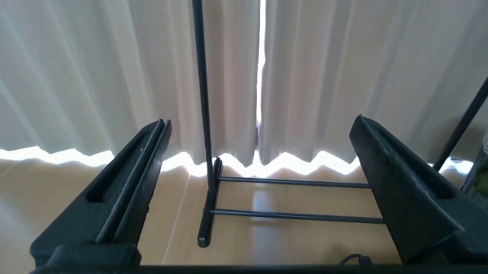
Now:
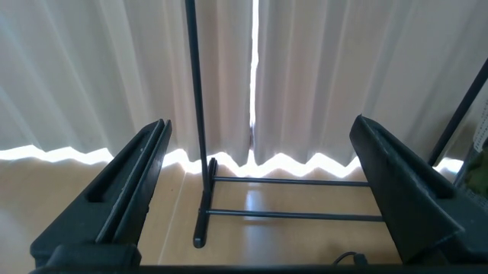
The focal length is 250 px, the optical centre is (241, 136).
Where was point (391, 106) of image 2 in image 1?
[397, 107]
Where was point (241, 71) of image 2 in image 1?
[247, 71]
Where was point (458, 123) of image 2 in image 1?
[467, 124]
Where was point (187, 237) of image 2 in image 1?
[192, 237]
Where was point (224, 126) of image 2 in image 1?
[229, 126]
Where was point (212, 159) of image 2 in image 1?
[217, 159]
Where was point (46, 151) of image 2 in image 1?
[50, 152]
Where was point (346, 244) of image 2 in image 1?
[351, 246]
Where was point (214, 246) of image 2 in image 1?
[219, 246]
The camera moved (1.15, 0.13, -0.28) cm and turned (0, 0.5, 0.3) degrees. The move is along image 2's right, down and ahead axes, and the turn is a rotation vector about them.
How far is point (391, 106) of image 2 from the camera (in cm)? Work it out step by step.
In image 1: (397, 107)
Lens distortion: small
Without the rotation = (397, 107) rotated by (0, -0.5, -0.3) degrees = (394, 106)
Shift in x = 394 - 391 = 3 px, too small to triangulate
Depth by eye ≈ 91.4 cm
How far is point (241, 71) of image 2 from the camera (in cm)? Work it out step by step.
In image 1: (247, 71)
Lens distortion: small
Without the rotation = (247, 71) rotated by (0, -0.5, -0.3) degrees = (244, 71)
Shift in x = 244 - 241 = 3 px, too small to triangulate
Depth by eye ≈ 85.2 cm
